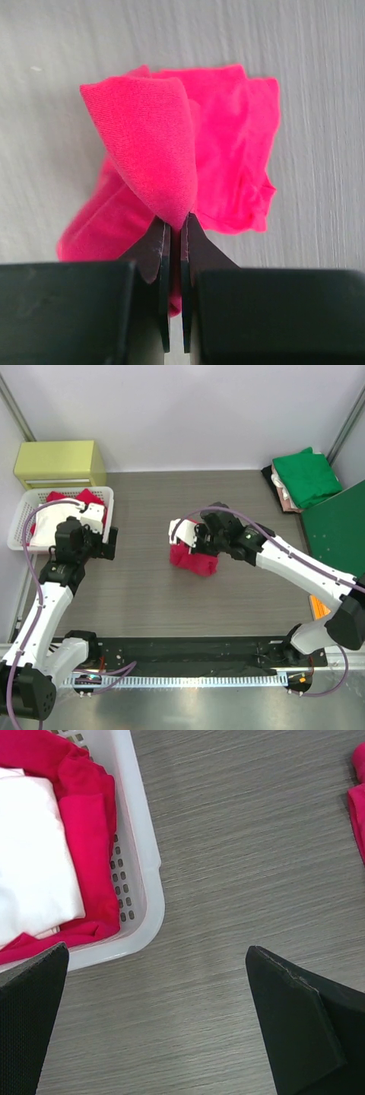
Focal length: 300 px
Compute the depth of point (132,1012) in camera coordinates.
31.3 centimetres
Which sits in front relative to the camera, the basket near (143,883) or point (179,976)?
the basket near (143,883)
What is the distance between the camera and point (53,799)?
30.7 centimetres
Distance, the basket near (143,883) to point (202,926)?
11.3 centimetres
Depth reading at point (49,862)?
28.6 centimetres
Point (222,918) further away than point (21,1000)? Answer yes or no.
yes
